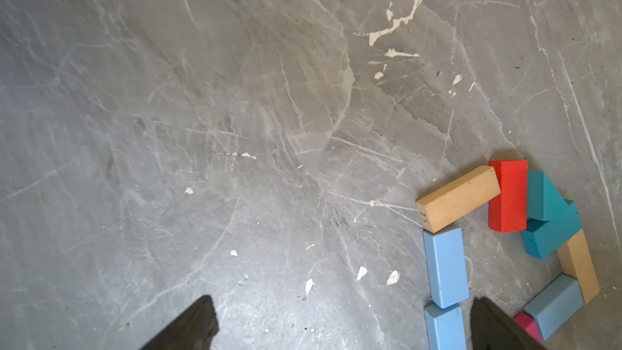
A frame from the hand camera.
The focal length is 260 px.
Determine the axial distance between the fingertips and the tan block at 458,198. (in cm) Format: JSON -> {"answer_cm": 12.0}
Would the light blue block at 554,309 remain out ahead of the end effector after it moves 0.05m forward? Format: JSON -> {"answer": true}
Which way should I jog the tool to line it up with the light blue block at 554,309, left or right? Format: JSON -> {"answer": "right"}
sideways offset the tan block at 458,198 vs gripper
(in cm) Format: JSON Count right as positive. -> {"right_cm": 10.0}
